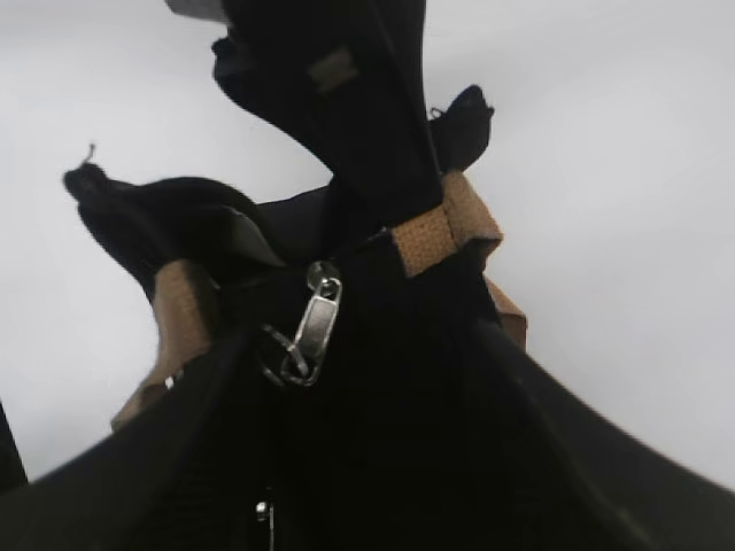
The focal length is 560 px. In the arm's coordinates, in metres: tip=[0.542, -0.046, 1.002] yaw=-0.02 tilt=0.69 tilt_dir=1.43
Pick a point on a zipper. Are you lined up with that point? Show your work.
Zipper: pixel (316, 321)
Spot straight below the gripper: (352, 378)
Error right in the picture ≈ -0.010 m
Error up in the picture ≈ 0.014 m
Picture right, in the arm's axes = (cos(yaw), sin(yaw)) = (cos(-0.02), sin(-0.02)) = (1.000, -0.020)
Picture up, in the arm's axes = (-sin(yaw), cos(yaw)) = (0.020, 1.000)
Move = error right · picture right + error up · picture up = -0.010 · (1.000, -0.020) + 0.014 · (0.020, 1.000) = (-0.010, 0.014) m
Target = tip + move = (0.542, -0.046) + (-0.010, 0.014) = (0.532, -0.032) m
Distance to move = √((-0.010)² + 0.014²) = 0.017 m
Lined up (within 0.02 m)? 0.017 < 0.02, so yes
